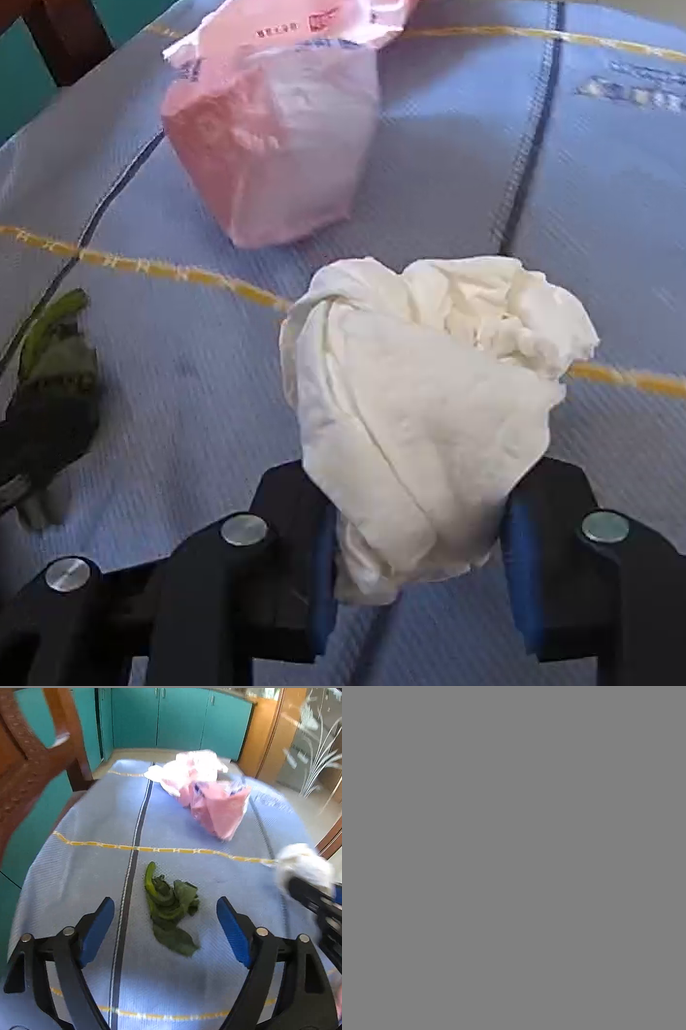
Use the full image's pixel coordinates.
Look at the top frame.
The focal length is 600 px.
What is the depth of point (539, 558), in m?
0.073
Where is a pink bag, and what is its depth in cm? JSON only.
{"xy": [279, 142], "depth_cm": 16.0}
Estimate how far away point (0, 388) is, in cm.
17.3
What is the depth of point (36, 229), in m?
0.222
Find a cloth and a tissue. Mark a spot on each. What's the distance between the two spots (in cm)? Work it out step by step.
Cloth: pixel (677, 238), depth: about 17.9 cm
Tissue: pixel (435, 404), depth: about 9.1 cm
Offset in the image plane: about 8.4 cm
Depth offset = 17.9 - 9.1 = 8.8 cm
Distance = sqrt(offset in the image plane^2 + depth offset^2) = sqrt(8.4^2 + 8.8^2) = 12.2 cm
